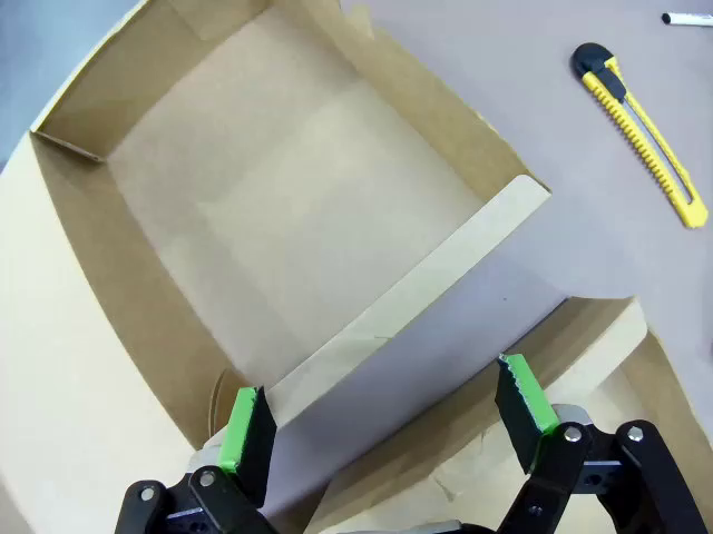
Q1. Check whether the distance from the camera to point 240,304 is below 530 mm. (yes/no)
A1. Yes

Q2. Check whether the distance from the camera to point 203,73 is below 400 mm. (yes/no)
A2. Yes

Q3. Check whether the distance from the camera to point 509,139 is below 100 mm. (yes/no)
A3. No

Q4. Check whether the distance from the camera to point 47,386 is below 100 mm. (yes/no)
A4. No

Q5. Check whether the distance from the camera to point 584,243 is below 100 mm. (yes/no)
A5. No

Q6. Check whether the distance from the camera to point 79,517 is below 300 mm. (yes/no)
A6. Yes

